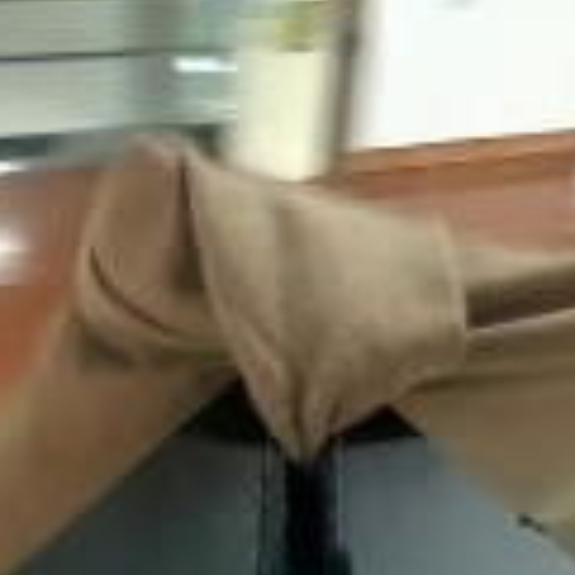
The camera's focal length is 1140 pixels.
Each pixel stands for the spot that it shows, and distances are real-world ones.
Q: Checking: how far is point column 458, row 192 from point column 2, row 178? A rough figure will do.
A: About 0.6 m, straight-line.
Q: What distance is point column 363, row 135 from the camera at? A rough figure will do.
A: Approximately 1.7 m.
Q: what is distance of point column 21, row 121 to the camera
A rough figure will do.
A: 1.6 m.
Q: Give the depth of point column 2, row 178 relative to the camera. A rough figure will do.
A: The camera is 1.5 m from point column 2, row 178.
Q: From the camera, how far is point column 258, row 54? A rough figure will do.
A: 1.6 m from the camera.
